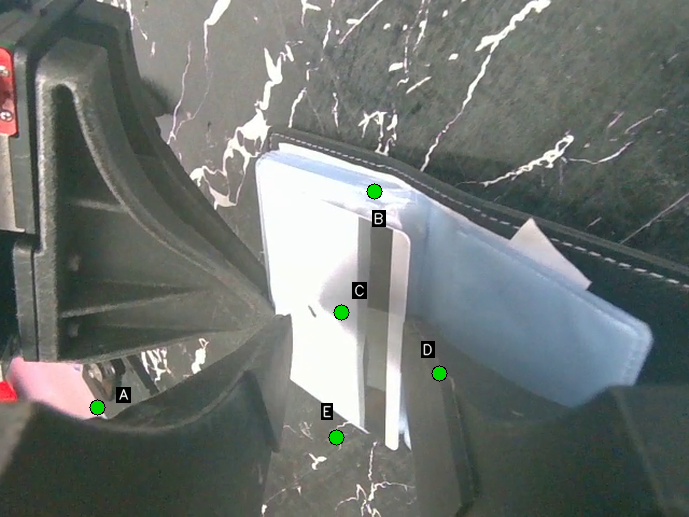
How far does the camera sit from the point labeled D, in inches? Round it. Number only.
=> 4
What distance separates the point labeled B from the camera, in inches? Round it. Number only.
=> 6
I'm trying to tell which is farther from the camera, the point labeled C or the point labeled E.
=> point labeled E
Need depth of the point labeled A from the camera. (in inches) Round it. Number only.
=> 19
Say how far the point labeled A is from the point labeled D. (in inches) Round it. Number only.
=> 20
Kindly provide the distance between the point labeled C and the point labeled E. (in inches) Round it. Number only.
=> 4
